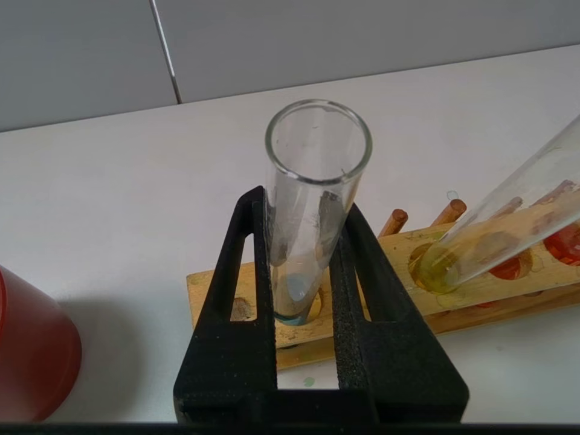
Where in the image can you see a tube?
(312, 199)

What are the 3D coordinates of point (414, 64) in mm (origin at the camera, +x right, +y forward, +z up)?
(110, 353, 136)

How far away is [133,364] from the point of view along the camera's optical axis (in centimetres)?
22.6

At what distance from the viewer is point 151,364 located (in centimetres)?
22.6

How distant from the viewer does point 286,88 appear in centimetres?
33.9

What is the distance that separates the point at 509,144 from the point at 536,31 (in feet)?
0.394

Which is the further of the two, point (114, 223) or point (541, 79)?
point (541, 79)

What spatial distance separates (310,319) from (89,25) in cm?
23.5

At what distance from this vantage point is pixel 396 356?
75mm

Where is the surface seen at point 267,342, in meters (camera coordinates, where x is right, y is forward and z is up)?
(-0.005, 0.078, -0.025)

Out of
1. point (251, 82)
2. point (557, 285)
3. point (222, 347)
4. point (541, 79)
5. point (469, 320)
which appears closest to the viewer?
point (222, 347)

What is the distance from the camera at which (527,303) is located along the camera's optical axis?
0.783ft

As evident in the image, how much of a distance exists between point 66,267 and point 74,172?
0.080m

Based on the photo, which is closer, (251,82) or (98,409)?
(98,409)

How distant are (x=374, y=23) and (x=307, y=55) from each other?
0.182 ft

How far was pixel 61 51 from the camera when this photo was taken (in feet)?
0.838

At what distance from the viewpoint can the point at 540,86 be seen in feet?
1.155

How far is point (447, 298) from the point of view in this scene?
0.164 m
